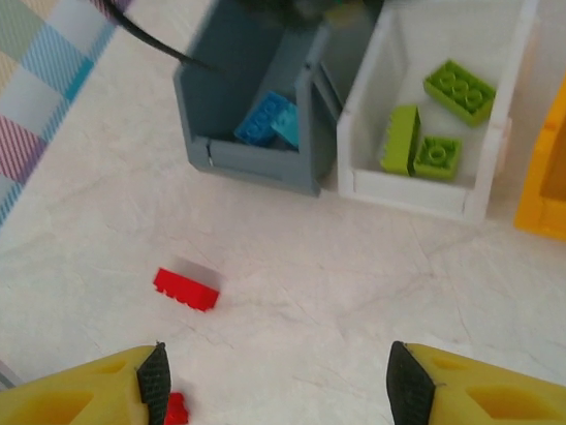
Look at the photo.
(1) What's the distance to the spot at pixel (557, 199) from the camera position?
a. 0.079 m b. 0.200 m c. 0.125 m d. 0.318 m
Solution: d
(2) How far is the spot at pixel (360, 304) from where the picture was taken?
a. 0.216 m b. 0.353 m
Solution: b
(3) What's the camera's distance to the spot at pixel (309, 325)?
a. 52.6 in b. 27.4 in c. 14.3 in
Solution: c
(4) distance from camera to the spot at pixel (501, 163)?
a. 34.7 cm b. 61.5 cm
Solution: a
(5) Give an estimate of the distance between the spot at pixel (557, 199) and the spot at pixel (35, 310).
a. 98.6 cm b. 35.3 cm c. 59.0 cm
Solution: c
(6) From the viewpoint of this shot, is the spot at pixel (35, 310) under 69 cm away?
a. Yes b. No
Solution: a
